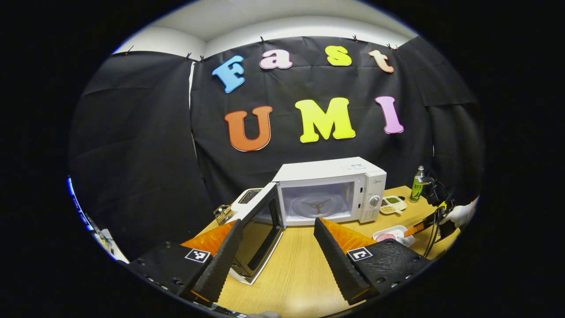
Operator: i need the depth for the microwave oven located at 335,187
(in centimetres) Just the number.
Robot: 58.7
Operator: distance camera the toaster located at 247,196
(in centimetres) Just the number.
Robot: 51.5
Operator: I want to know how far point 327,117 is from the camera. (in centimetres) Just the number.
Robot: 73.4
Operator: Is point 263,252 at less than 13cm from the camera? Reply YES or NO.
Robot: NO.
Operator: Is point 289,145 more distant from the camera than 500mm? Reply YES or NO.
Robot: YES.
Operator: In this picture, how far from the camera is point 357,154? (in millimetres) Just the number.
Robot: 725
